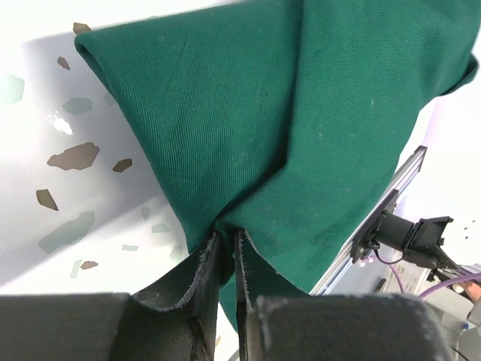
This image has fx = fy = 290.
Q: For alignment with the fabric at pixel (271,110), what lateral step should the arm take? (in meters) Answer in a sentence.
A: The horizontal offset in the image from the tool tip to the fabric at pixel (271,110) is 0.022 m right.
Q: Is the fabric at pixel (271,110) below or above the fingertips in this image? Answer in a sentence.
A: In the image, the fabric at pixel (271,110) is above the fingertips.
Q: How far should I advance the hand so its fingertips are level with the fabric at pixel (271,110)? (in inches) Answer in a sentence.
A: Ignoring sideways offset, the fabric at pixel (271,110) is ahead of the fingertips along the gripper's axis by 1.8 in.
